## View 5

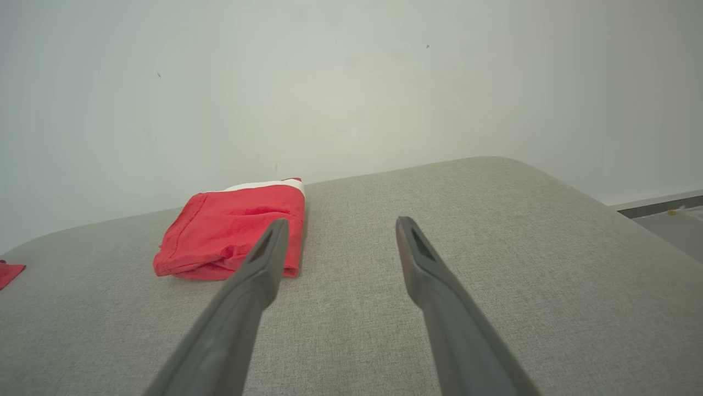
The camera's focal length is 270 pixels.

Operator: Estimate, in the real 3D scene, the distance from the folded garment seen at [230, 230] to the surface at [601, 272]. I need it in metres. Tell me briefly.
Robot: Roughly 0.367 m.
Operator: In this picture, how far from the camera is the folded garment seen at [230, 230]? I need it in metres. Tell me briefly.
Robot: 0.299 m, roughly.
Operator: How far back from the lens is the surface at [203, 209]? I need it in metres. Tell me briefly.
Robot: Estimated at 0.340 m.
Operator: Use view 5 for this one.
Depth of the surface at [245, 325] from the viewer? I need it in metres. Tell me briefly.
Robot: Roughly 0.070 m.
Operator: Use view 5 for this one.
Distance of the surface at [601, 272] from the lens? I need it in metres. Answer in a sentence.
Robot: The camera is 0.232 m from the surface at [601, 272].
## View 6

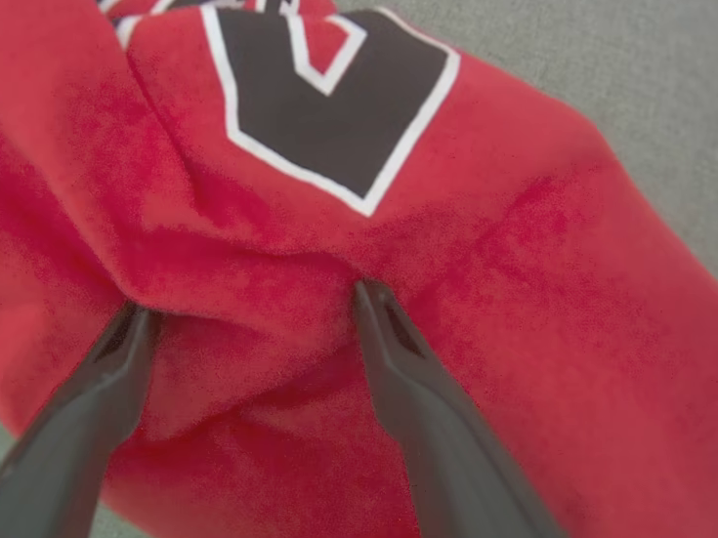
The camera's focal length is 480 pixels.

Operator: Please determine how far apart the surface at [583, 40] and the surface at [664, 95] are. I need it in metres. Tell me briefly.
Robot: Just about 0.036 m.
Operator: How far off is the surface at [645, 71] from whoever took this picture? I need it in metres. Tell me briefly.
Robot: Approximately 0.204 m.
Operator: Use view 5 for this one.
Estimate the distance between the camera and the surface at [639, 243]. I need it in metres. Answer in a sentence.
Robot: I'd estimate 0.257 m.
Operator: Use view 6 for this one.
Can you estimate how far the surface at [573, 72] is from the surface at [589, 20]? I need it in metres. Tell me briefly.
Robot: roughly 0.031 m
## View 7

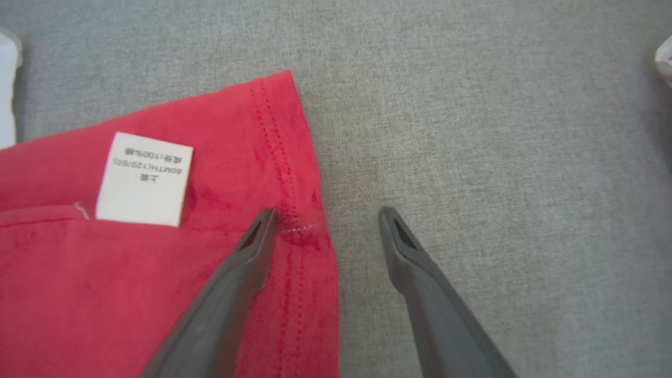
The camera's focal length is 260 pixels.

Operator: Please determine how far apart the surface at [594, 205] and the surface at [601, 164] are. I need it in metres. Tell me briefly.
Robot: roughly 0.018 m
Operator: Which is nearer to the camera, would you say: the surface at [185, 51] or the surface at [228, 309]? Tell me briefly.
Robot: The surface at [228, 309], it seems.
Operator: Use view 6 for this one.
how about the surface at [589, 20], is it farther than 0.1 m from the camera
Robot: yes
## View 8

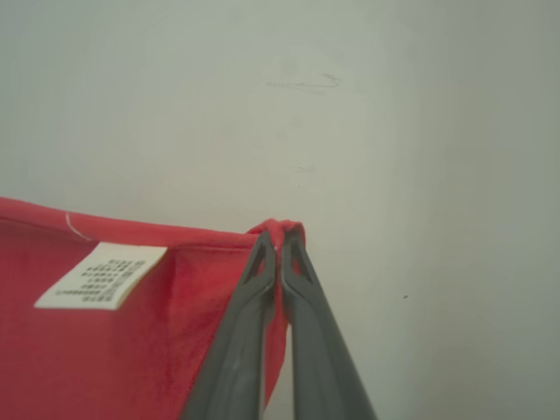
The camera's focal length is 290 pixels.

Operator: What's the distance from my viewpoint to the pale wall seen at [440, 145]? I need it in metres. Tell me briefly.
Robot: 0.348 m.
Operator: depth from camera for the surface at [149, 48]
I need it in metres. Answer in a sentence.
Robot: It's roughly 0.376 m from the lens.
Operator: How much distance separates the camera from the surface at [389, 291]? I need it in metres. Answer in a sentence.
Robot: I'd say 0.419 m.
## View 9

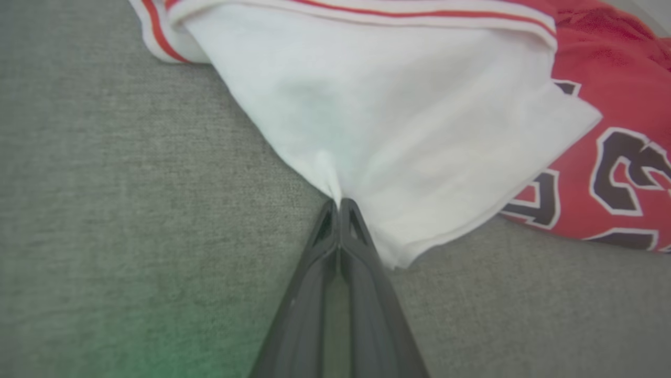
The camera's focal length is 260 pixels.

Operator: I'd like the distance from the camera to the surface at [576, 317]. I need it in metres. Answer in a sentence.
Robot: The surface at [576, 317] sits about 0.100 m away.
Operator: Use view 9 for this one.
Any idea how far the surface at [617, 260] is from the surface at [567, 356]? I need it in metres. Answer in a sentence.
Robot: My estimate is 0.055 m.
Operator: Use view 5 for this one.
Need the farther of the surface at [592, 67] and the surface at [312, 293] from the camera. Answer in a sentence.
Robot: The surface at [592, 67] is the farther one.
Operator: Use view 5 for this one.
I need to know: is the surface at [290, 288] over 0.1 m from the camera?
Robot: yes
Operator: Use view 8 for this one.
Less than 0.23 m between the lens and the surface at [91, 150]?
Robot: no
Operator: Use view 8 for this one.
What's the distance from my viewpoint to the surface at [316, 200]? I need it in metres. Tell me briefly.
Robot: About 0.406 m.
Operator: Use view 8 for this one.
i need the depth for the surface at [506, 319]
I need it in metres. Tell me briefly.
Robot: About 0.406 m from the camera.
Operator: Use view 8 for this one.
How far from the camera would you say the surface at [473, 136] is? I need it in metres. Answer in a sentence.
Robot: The surface at [473, 136] sits about 0.334 m away.
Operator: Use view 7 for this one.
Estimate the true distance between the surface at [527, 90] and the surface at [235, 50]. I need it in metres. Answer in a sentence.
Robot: I'd say 0.128 m.
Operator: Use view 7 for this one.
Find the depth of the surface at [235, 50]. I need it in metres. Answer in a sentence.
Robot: Its depth is about 0.115 m.
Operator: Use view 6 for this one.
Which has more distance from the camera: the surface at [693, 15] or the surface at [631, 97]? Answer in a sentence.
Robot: The surface at [693, 15] is further.
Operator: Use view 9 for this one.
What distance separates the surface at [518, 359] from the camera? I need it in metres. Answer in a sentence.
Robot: The camera is 0.090 m from the surface at [518, 359].
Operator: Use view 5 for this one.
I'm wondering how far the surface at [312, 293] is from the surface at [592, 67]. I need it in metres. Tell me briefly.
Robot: 0.772 m
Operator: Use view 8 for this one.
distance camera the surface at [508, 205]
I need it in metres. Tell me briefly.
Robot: Looks like 0.372 m.
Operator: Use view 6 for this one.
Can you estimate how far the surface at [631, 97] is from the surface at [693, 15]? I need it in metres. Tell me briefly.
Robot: Roughly 0.066 m in a straight line.
